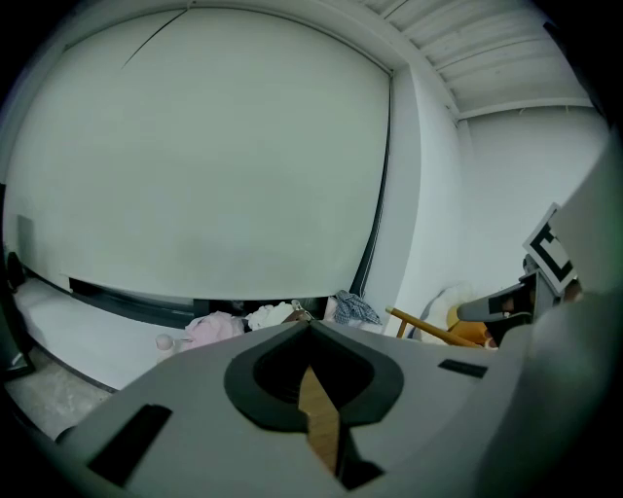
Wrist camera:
extra camera distance pixel (200, 170) compared to pixel (260, 344):
365mm
extra camera distance pixel (368, 211) compared to pixel (195, 247):
342mm
extra camera distance pixel (396, 181) compared to pixel (250, 250):
158mm
distance from camera to pixel (427, 151):
613mm
pixel (195, 247) distance from pixel (427, 151):
1277mm
pixel (260, 344) to pixel (396, 181) dist:
994mm
